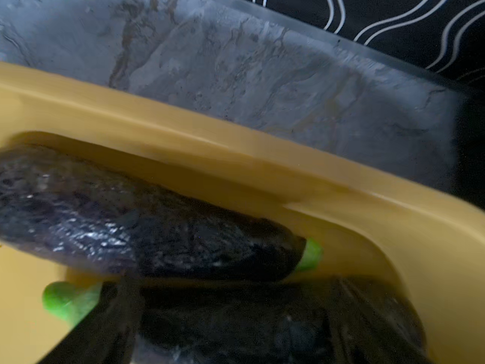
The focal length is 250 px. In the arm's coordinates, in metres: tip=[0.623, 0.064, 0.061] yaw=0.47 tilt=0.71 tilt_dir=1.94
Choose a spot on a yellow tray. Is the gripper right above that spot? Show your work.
Yellow tray: at (231, 147)
Going straight down, the gripper lands at: (233, 286)
Error right in the image ≈ -0.003 m
Error up in the image ≈ 0.044 m
Image right, in the arm's axes = (cos(yaw), sin(yaw)) = (cos(0.47), sin(0.47)) = (0.892, 0.453)
Image up, in the arm's axes = (-sin(yaw), cos(yaw)) = (-0.453, 0.892)
Move = error right × image right + error up × image up = -0.003 × (0.892, 0.453) + 0.044 × (-0.453, 0.892) = (-0.023, 0.038) m
Target = tip + move = (0.623, 0.064) + (-0.023, 0.038) = (0.600, 0.102) m
Distance to move = √((-0.023)² + 0.038²) = 0.044 m
Lined up (within 0.02 m)? 0.044 ≥ 0.02, so no
